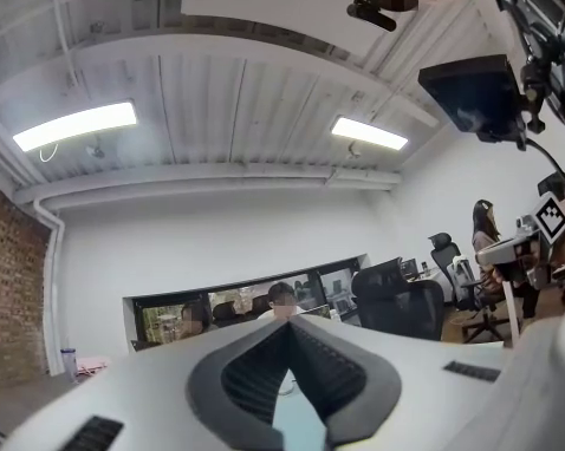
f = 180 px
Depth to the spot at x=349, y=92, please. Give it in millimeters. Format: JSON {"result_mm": 1676}
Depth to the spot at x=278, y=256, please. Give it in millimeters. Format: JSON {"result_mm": 2336}
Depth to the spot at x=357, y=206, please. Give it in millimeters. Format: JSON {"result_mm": 3203}
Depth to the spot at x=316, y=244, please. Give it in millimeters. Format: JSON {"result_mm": 2596}
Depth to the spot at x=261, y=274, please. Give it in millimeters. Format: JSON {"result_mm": 2173}
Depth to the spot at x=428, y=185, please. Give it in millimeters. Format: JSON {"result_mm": 2380}
